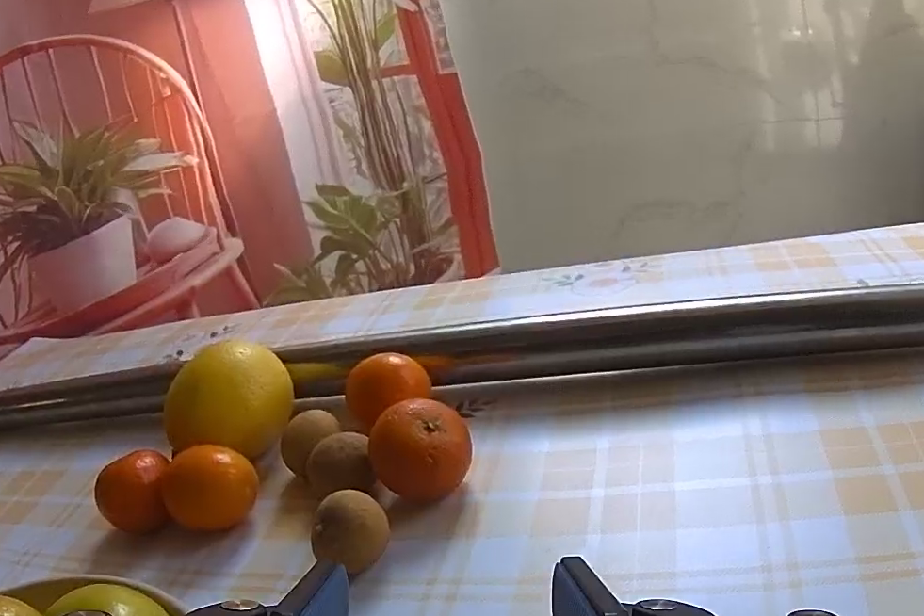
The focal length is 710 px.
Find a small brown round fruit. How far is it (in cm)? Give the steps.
Position in the image: (352, 529)
Endpoints: (314, 513), (386, 547)
Apparent size = √((386 − 314)² + (547 − 513)²) = 80 px
Physical size ≈ 2.6 cm
Depth = focal length × physical size ÷ apparent size = 710 × 2.6 ÷ 80 = 23.1 cm
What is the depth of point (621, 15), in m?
1.133
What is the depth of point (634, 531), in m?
0.220
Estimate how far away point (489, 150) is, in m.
1.310
